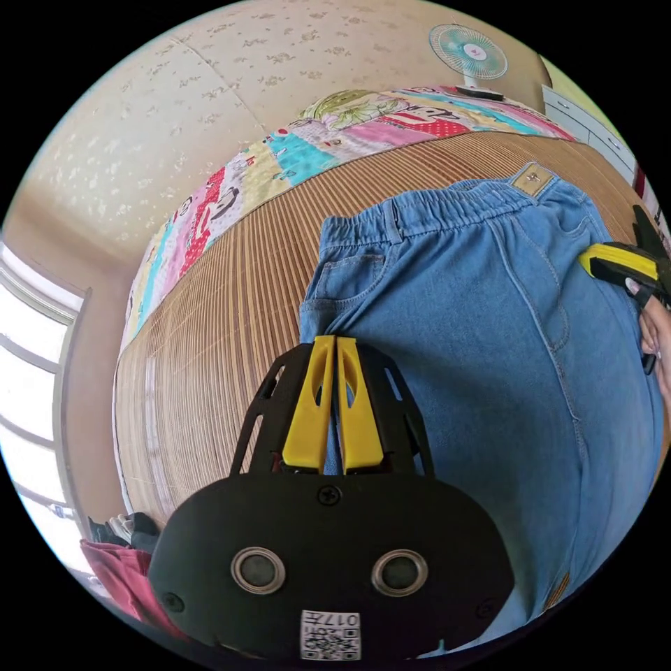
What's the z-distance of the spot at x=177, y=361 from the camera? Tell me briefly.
Roughly 0.258 m.

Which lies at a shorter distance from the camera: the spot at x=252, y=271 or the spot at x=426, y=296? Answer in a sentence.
The spot at x=426, y=296 is closest.

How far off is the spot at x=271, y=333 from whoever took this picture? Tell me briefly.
Depth: 0.204 m.

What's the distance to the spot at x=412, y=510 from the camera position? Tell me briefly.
0.041 m or so.

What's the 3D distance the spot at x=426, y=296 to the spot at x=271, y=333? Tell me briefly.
Roughly 0.158 m in a straight line.

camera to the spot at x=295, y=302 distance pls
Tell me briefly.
0.203 m, roughly.

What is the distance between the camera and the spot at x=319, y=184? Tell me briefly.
0.266 m.

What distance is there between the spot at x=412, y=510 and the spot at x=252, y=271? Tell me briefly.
Somewhere around 0.288 m.

